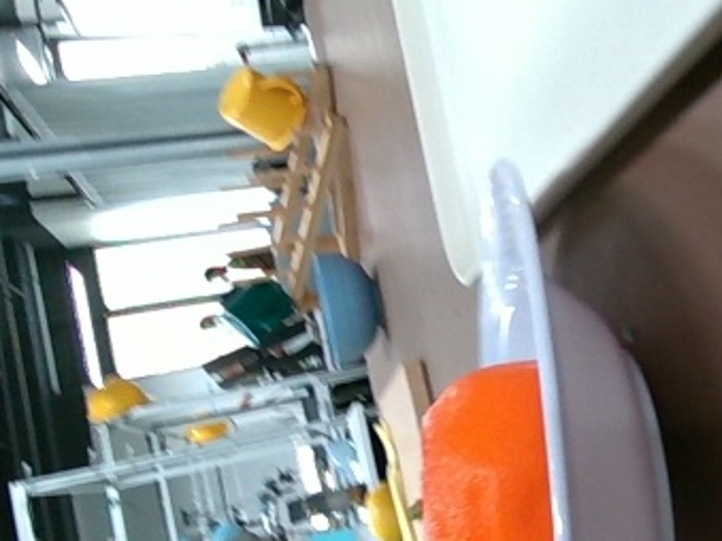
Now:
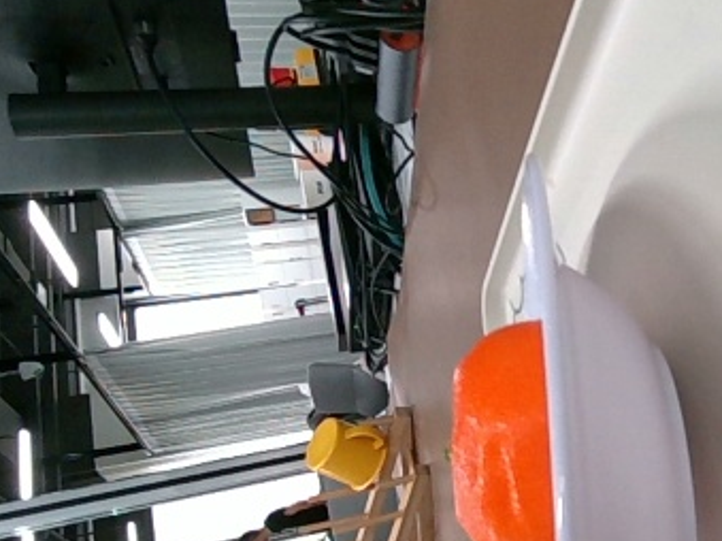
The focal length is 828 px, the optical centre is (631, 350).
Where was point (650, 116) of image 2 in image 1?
out of view
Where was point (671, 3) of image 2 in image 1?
out of view
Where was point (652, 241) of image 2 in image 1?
out of view
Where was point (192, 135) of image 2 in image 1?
out of view
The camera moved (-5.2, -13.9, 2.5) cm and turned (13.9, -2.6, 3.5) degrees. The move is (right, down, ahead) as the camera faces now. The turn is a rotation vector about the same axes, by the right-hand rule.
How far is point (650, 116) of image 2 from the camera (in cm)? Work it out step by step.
Same point in image 1: out of view, so can't triangulate
Depth by eye ~ 25.0 cm
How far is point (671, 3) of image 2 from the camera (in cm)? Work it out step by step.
Same point in image 1: out of view, so can't triangulate
Depth by eye ~ 22.6 cm
